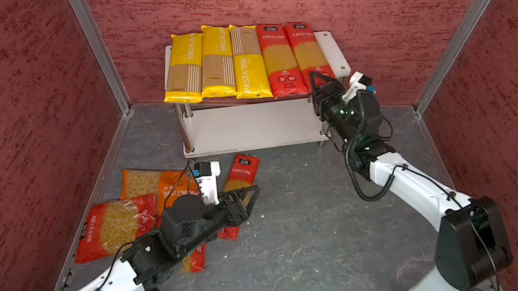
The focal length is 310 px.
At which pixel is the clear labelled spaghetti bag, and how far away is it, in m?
(285, 76), 0.783 m
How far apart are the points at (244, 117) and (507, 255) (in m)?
0.821
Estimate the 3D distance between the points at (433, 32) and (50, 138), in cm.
120.0
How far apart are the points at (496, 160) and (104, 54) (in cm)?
126.8
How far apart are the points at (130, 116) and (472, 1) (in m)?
1.233
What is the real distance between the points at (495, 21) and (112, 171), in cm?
127.6
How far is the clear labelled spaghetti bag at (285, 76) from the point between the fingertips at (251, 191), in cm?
30.0
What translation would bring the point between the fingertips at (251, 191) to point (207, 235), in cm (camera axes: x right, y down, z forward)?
-8.4, 6.6, -11.0
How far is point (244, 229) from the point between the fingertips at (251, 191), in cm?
25.1
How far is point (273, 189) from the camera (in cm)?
100.2
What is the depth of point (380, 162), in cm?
61.1
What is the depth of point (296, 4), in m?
0.930
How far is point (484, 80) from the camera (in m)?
0.928
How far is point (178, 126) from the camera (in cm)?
89.9
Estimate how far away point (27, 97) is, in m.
0.745
